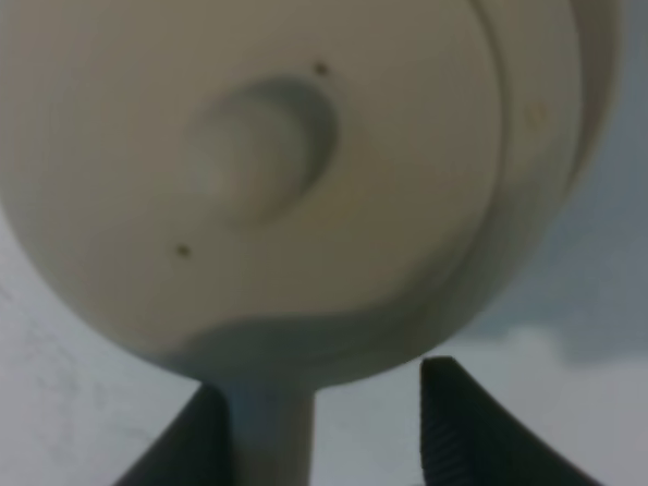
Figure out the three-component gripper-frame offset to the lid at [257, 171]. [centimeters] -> 0.9 to the left; 4.4 up; 0.8 back
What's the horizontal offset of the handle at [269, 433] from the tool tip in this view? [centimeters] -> 0.8 to the left
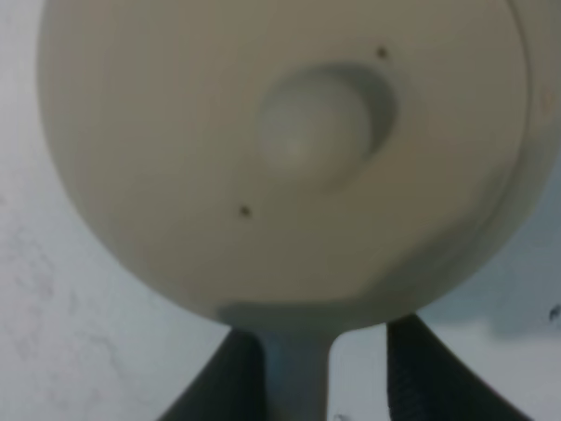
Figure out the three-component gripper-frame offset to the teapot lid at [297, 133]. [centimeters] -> 0.3 to the left; 5.2 up; 2.3 back
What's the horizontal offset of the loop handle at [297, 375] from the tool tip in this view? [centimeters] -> 0.3 to the left
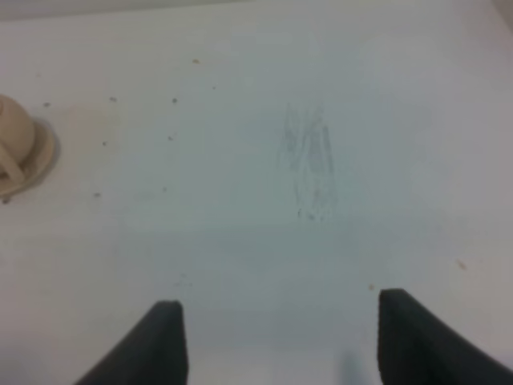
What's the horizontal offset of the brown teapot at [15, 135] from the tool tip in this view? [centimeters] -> 18.8 to the left
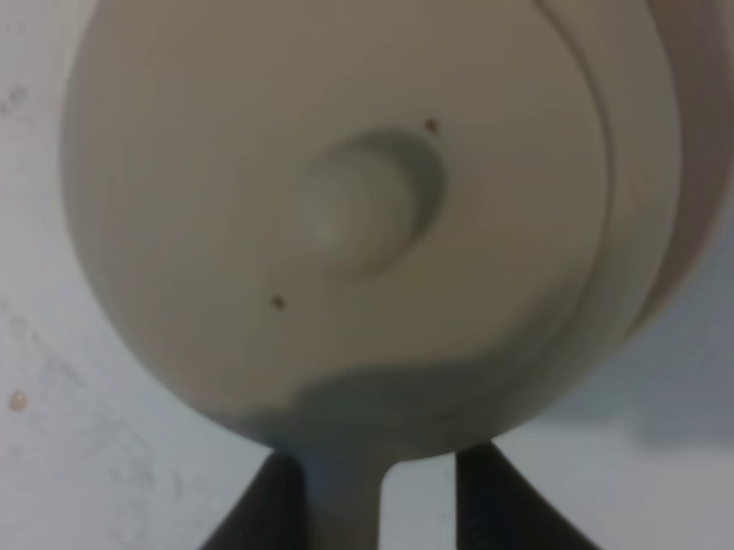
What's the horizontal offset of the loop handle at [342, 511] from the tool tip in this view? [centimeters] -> 0.4 to the left
